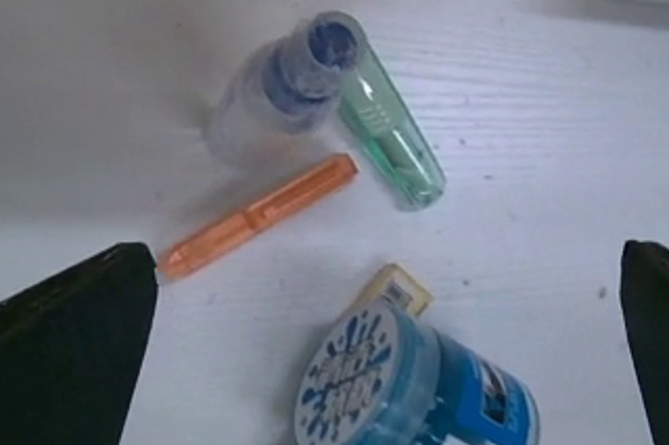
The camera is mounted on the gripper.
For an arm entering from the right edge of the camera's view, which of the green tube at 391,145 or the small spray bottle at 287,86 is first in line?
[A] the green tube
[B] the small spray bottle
A
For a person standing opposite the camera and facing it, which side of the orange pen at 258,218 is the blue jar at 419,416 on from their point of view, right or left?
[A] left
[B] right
A
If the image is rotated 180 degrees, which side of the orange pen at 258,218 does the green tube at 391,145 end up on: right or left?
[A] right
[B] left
B
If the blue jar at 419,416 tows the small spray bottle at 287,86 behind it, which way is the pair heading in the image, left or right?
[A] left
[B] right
B
